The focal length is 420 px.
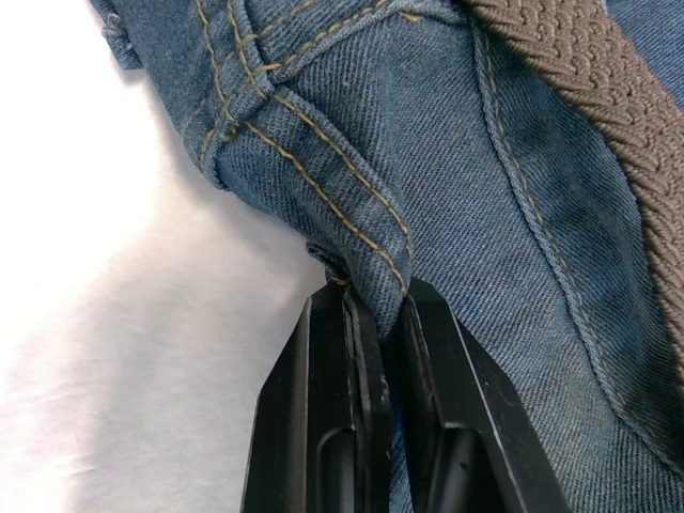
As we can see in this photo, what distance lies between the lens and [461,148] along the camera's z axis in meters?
0.100

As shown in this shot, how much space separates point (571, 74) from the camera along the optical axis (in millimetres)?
92

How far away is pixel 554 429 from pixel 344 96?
9.0 centimetres

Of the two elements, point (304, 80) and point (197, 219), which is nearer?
point (304, 80)

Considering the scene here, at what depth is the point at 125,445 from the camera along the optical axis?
97 mm

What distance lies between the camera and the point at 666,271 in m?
0.094

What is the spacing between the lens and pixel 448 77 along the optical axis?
9.7cm

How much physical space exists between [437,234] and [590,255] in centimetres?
3.9

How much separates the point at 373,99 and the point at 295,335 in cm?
4.6

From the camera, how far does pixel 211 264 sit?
105mm

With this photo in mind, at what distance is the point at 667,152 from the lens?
0.300ft

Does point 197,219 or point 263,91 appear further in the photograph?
point 197,219

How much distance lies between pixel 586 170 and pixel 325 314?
0.248 feet

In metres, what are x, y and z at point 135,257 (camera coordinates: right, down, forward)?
(-0.051, 0.001, 0.103)

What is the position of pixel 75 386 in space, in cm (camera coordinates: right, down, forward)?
(-6.2, 3.1, 9.8)

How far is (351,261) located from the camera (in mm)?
76

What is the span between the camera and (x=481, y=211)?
99 mm

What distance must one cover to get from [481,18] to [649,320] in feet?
0.266

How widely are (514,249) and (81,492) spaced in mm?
115

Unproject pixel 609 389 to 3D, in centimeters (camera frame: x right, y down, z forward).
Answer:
(6.5, 3.3, 10.1)
